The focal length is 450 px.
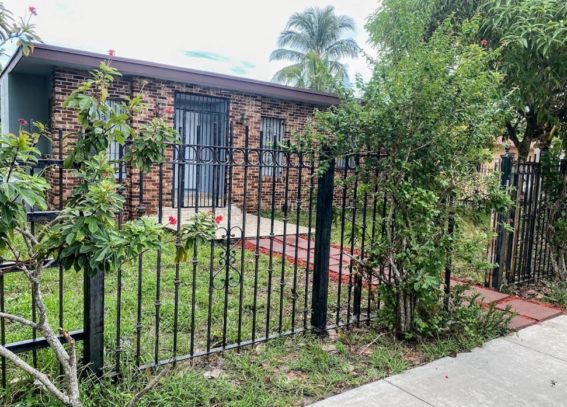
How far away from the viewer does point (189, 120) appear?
32.9 feet

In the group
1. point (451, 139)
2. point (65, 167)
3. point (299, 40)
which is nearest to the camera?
point (65, 167)

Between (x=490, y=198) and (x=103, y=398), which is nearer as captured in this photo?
(x=103, y=398)

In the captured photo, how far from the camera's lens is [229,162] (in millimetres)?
2986

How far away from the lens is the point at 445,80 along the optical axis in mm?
3211

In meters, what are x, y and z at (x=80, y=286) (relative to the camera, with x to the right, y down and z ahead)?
(-2.08, 0.85, 4.61)

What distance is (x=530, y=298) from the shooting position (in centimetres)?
520

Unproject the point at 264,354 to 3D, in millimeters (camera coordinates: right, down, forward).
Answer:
(-134, 1088, 3236)

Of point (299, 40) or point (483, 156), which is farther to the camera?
point (299, 40)

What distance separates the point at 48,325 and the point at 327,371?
5.90 feet

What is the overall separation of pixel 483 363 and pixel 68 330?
309 centimetres

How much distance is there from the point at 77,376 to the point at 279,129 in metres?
9.47

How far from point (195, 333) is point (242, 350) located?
0.51m

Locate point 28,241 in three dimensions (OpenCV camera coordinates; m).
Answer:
(-1.22, 0.18, 2.17)

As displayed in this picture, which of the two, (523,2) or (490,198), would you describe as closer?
(490,198)

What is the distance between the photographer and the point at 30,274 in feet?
6.96

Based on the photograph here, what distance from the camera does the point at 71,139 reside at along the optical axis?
7.32m

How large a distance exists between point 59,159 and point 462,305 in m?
3.32

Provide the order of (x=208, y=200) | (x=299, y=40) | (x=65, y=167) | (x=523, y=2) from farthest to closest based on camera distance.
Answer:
(x=299, y=40), (x=208, y=200), (x=523, y=2), (x=65, y=167)

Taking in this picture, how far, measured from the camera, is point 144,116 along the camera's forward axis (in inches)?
363

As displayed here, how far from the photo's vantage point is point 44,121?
1005 cm

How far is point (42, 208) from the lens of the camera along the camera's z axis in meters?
1.74

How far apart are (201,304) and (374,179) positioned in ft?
6.59
